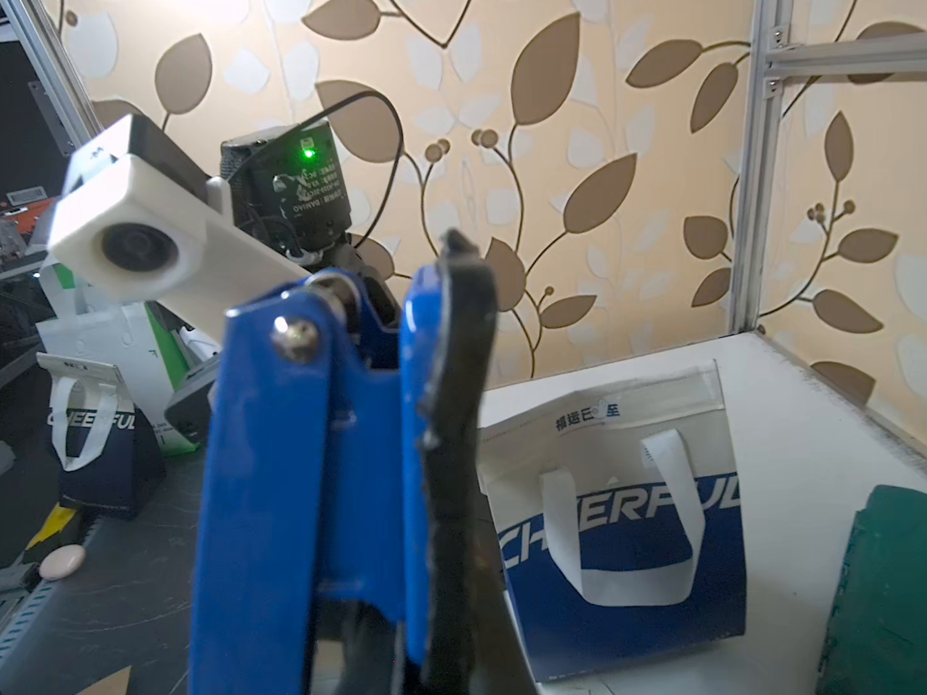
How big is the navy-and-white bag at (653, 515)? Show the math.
True span ≈ 18.8 cm
Edge pixels: (502, 551), (739, 495)
Apparent span = sqrt((739 - 502)^2 + (551 - 495)^2) = 244 px
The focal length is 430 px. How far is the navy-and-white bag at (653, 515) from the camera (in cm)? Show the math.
Distance from the camera = focal length * true span / apparent span = 430 * 18.8 / 244 = 33.1 cm
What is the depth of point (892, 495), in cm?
43.2
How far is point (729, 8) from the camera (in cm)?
62.9
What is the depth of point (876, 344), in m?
0.575
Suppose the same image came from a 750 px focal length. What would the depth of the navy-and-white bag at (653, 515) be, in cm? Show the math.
Distance from the camera = focal length * true span / apparent span = 750 * 18.8 / 244 = 57.8 cm
